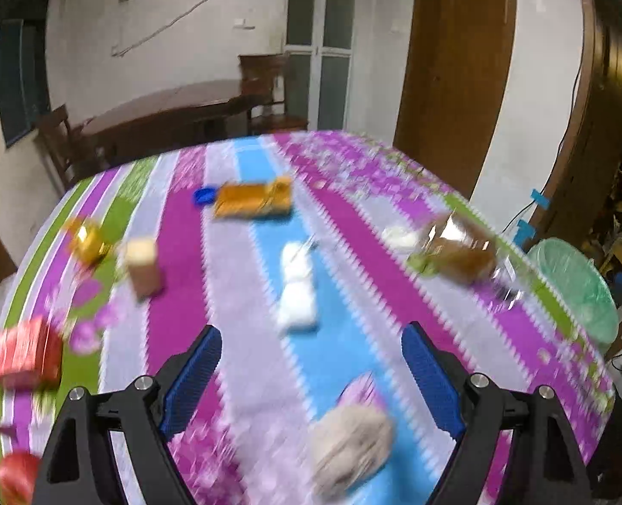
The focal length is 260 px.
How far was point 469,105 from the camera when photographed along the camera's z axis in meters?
1.390

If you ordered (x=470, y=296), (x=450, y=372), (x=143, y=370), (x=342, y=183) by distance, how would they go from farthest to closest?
(x=342, y=183)
(x=470, y=296)
(x=143, y=370)
(x=450, y=372)

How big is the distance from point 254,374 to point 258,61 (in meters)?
2.197

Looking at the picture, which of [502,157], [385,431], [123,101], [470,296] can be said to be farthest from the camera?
[123,101]

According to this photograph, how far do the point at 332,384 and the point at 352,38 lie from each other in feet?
8.648

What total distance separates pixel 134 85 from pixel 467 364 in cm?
243.2

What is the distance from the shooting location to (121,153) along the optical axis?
38.54 inches

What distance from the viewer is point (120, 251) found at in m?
0.265

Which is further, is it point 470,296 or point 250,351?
point 470,296

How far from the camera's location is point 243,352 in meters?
0.188

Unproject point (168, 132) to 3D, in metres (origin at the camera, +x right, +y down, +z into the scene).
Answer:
(-0.641, -0.548, 0.978)

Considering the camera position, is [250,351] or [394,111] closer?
[250,351]

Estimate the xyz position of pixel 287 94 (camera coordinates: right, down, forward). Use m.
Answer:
(-0.207, -1.392, 2.023)

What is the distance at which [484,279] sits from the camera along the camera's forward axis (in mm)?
245

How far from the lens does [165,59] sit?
139.7cm

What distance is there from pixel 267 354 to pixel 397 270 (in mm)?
154

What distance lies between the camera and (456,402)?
2.32 inches

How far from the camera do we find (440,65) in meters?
1.472

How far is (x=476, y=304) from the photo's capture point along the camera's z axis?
9.00 inches

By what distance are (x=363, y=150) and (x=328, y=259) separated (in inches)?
13.80

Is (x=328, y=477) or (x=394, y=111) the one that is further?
(x=394, y=111)

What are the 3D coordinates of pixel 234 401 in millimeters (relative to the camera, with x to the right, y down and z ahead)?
(-54, 104, 157)

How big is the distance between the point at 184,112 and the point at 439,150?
1835 millimetres
